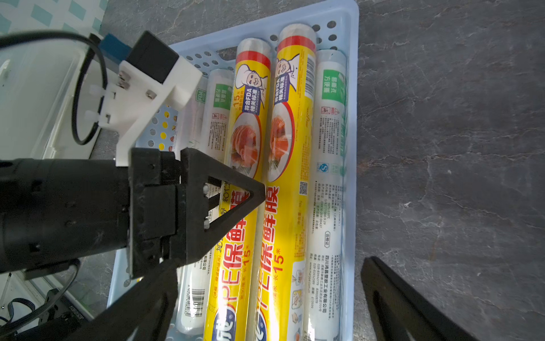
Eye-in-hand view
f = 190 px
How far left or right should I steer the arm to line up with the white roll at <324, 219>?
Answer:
2.0 inches to the right
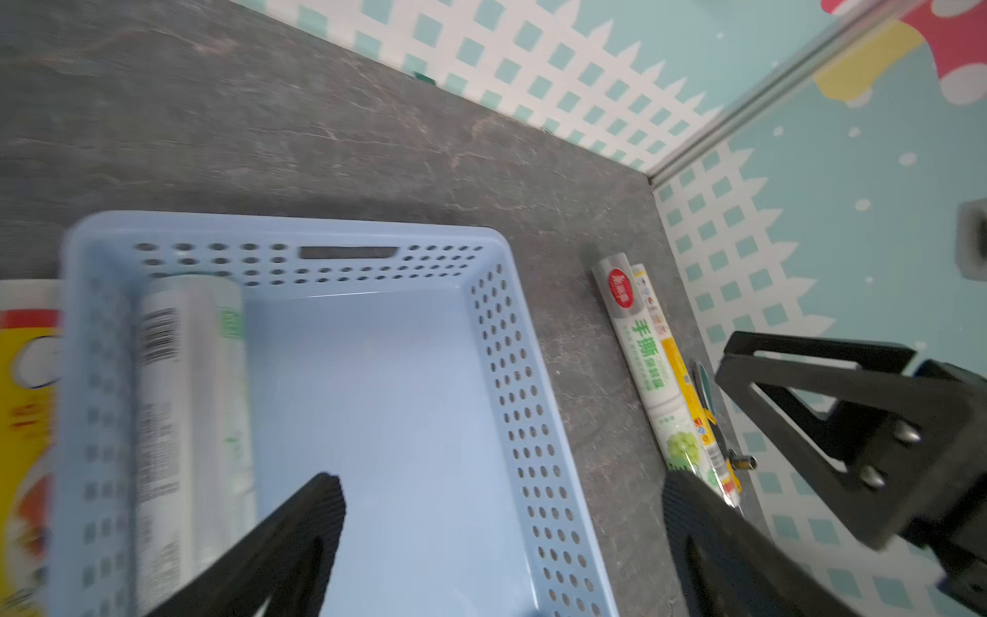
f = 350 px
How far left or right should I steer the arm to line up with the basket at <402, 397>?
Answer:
3.1 inches to the left
